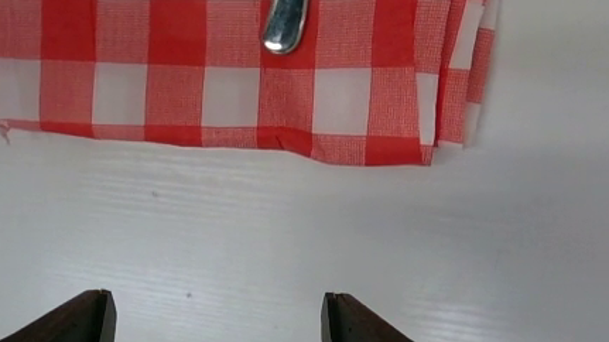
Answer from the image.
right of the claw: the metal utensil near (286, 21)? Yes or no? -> Yes
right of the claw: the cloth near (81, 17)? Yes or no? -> No
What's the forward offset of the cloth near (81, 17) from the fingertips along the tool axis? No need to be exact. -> Roughly 18 cm
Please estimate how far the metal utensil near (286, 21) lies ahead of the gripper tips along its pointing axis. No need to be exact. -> Roughly 16 cm
